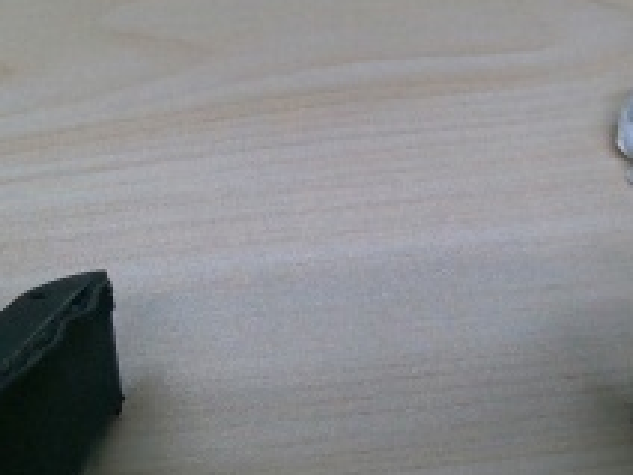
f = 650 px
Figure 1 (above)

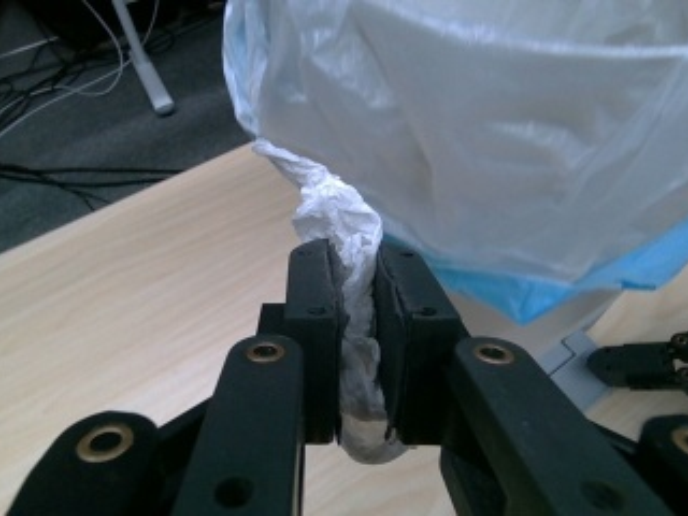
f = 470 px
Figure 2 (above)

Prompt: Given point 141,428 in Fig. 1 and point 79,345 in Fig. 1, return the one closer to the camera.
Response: Point 79,345 in Fig. 1

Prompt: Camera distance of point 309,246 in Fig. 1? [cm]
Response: 11.5 cm

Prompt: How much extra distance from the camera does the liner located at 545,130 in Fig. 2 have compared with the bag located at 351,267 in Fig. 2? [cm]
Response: 2.4 cm

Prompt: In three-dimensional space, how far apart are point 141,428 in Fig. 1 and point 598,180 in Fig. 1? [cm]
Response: 9.2 cm

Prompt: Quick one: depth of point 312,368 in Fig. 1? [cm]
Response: 10.3 cm

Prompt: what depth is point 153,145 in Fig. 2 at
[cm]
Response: 149.1 cm

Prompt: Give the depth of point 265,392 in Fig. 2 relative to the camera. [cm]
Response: 6.2 cm

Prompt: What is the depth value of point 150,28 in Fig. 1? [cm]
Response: 14.4 cm

